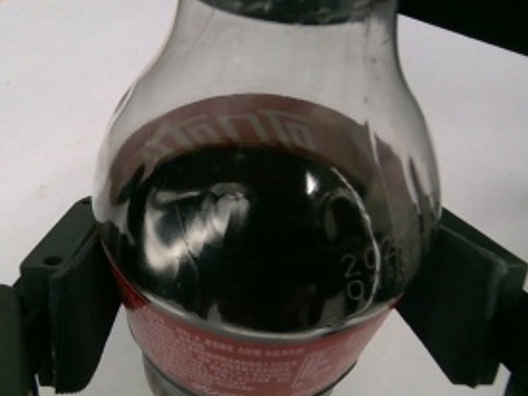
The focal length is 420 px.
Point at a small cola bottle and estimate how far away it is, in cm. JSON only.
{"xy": [265, 198], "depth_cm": 6.8}
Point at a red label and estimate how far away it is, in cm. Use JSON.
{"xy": [246, 373], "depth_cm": 7.8}
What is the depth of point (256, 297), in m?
0.069
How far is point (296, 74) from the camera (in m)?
0.063
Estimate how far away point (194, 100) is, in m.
0.070
